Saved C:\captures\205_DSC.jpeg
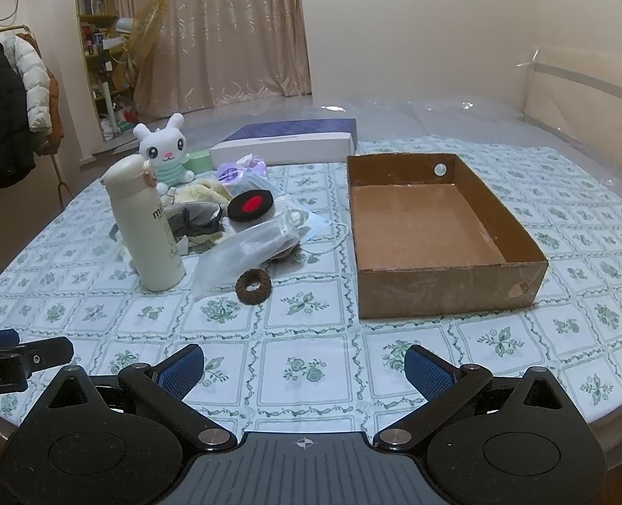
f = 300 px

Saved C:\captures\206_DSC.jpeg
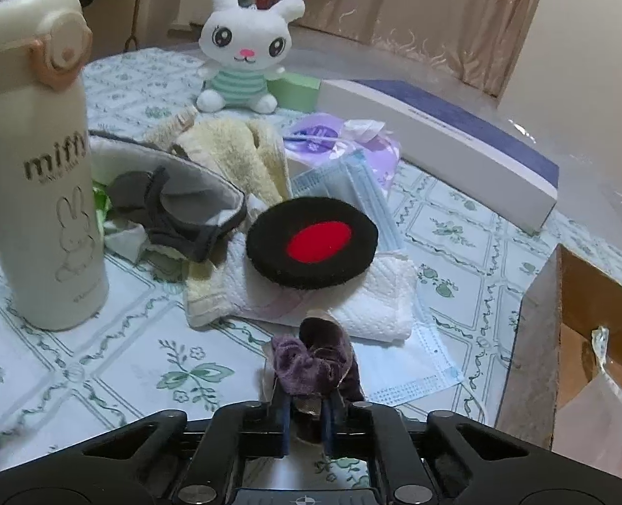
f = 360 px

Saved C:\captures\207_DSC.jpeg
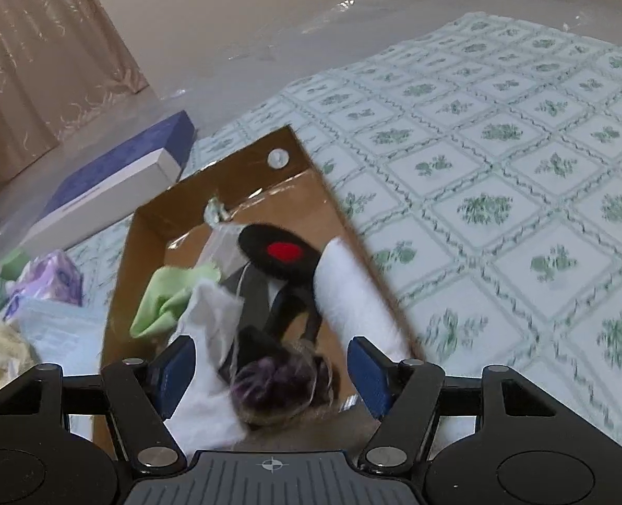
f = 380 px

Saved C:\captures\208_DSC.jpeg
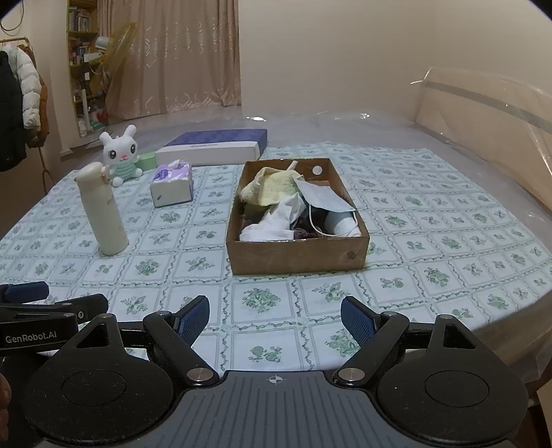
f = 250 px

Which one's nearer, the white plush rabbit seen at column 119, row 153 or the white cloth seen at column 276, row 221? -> The white cloth.
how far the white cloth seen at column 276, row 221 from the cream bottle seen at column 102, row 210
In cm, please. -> 32.4 cm.
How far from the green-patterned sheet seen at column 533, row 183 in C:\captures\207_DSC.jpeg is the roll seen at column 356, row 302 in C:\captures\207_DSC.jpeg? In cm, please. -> 22.4 cm.
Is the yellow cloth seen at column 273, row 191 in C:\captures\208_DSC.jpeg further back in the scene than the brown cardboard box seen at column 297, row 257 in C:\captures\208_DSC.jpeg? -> Yep.
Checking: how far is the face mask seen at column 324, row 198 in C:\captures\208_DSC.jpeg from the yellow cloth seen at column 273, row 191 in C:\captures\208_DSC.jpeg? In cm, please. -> 10.2 cm.
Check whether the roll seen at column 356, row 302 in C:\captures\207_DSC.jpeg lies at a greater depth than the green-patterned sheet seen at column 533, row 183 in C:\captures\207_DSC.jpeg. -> Nope.
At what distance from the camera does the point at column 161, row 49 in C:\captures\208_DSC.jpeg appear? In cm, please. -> 166.8 cm.
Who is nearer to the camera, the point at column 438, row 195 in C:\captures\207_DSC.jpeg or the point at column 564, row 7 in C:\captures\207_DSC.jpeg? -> The point at column 438, row 195 in C:\captures\207_DSC.jpeg.
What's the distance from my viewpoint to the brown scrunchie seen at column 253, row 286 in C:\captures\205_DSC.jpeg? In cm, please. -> 38.1 cm.
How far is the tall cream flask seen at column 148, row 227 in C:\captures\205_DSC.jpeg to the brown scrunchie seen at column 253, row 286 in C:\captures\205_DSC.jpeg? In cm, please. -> 15.3 cm.
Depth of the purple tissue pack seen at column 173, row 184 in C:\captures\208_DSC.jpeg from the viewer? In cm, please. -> 56.6 cm.
